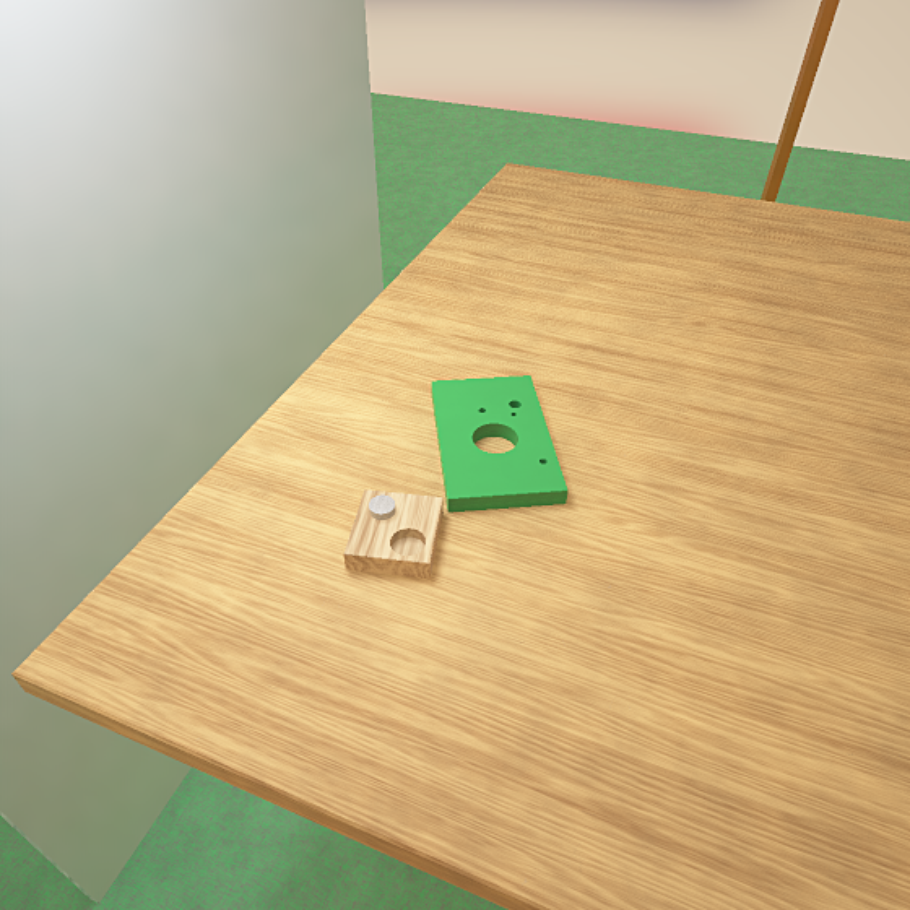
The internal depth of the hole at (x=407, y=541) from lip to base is 12 millimetres.
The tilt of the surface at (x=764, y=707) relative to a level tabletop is 0°.
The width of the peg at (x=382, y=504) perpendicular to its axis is 24 millimetres.
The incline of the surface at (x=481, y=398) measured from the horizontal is 0°.
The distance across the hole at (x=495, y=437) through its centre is 47 millimetres.
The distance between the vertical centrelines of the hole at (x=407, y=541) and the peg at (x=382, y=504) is 45 millimetres.
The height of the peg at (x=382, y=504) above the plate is 8 millimetres.
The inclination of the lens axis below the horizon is 42°.
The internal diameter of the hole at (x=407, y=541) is 31 millimetres.
